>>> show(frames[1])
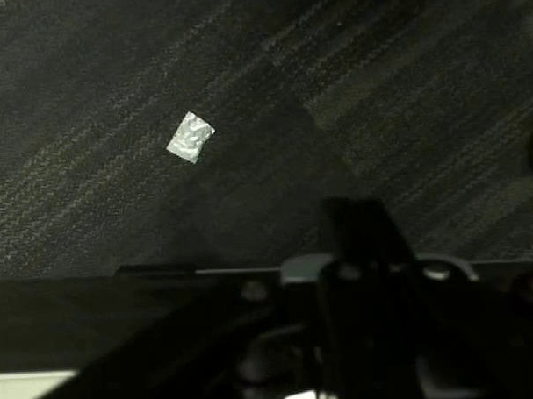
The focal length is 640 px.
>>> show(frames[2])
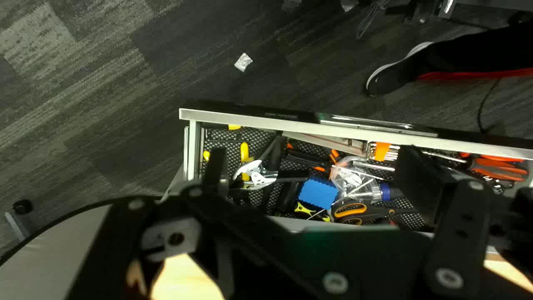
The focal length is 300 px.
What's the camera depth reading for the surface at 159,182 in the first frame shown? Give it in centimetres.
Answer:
97.5 centimeters
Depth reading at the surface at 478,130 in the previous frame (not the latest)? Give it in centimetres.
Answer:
97.3 centimeters
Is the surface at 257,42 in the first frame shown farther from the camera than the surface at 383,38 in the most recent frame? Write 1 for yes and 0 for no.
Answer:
0
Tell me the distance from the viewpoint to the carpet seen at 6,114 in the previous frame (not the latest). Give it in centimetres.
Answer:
94.5 centimeters
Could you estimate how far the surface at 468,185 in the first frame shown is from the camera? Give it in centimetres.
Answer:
99.0 centimeters
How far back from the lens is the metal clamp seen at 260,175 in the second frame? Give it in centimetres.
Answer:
54.4 centimeters
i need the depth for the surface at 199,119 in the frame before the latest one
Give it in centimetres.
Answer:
95.6 centimeters
